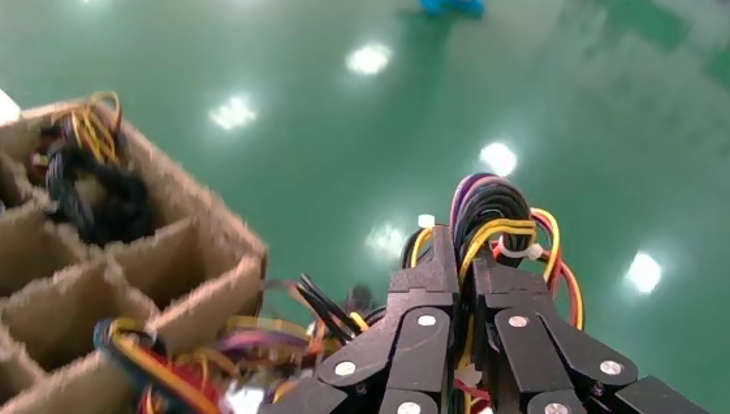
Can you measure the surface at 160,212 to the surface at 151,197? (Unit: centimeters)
Roughly 1.8 cm.
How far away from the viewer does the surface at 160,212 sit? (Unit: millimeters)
Roughly 581 mm.
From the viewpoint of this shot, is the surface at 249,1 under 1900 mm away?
No.
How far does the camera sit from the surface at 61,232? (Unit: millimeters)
Roughly 513 mm.
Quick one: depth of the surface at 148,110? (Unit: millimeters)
Roughly 2051 mm.
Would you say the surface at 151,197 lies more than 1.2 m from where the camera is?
No.
